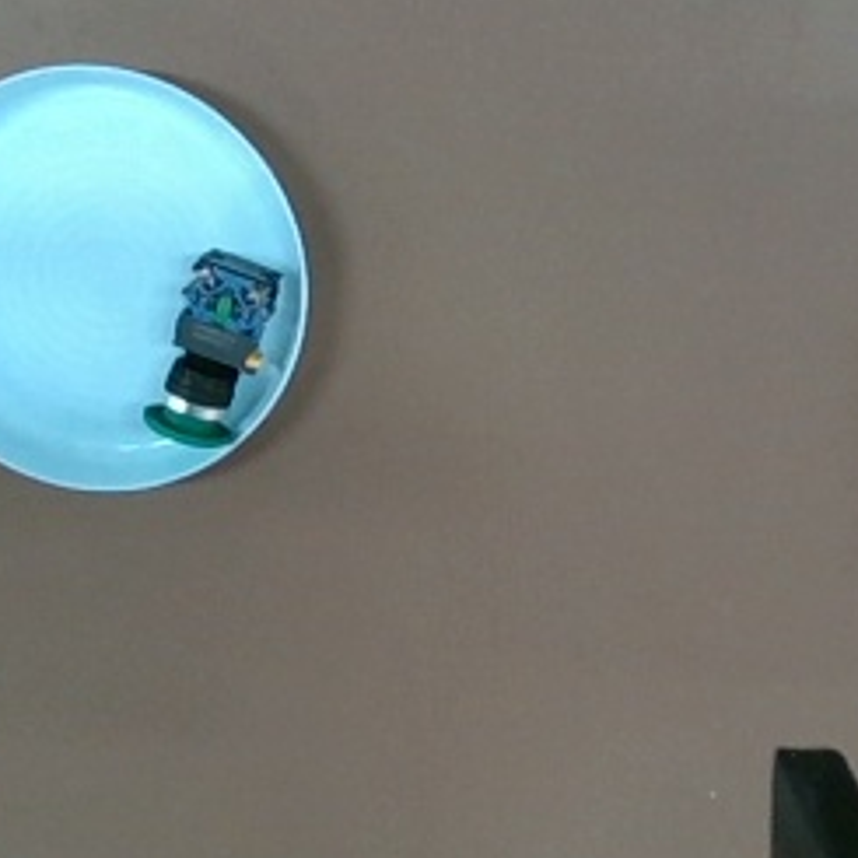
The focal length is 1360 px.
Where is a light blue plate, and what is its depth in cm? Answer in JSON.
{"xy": [54, 208], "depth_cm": 58.7}
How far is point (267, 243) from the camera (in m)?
0.580
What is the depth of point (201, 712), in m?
0.630
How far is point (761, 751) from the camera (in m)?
0.613
